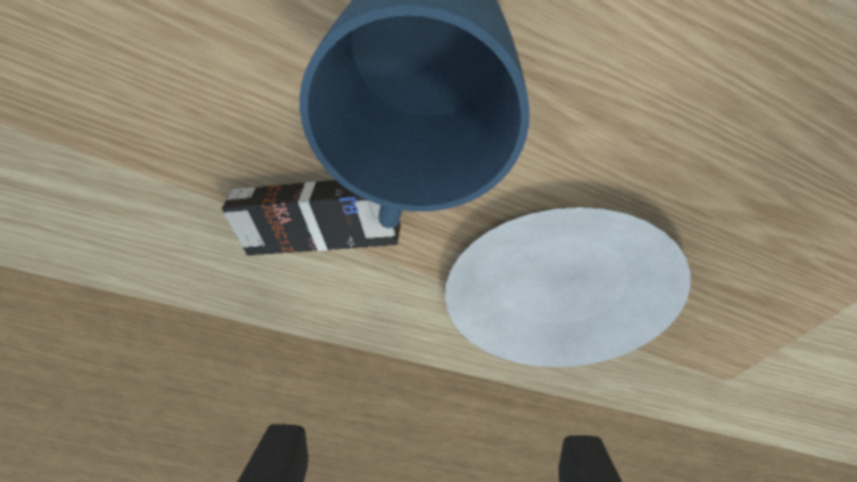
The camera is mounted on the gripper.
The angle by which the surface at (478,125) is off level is 85°.
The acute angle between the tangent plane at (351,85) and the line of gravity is 6°.
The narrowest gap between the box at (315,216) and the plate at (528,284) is 36 mm.
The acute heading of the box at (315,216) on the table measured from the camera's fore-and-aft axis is 77°.
